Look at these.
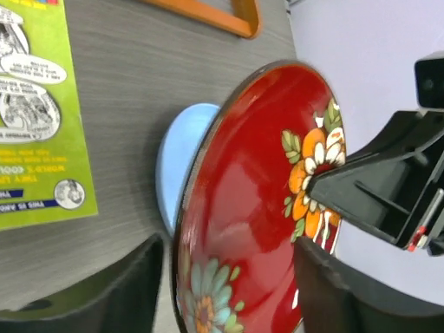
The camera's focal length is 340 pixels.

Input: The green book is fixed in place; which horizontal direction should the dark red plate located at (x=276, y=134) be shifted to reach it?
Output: left
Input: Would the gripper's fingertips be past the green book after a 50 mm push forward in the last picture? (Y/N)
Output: N
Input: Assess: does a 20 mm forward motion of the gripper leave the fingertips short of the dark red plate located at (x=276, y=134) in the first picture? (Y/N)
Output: Y
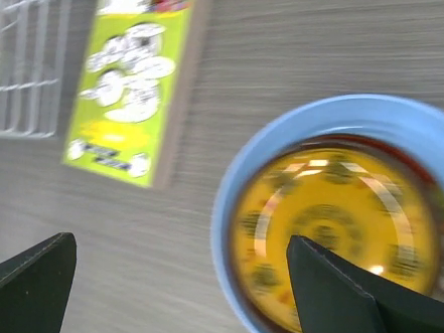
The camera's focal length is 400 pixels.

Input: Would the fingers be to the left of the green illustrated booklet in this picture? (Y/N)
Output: N
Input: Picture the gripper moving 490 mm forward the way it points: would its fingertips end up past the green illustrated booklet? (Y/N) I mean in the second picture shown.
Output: Y
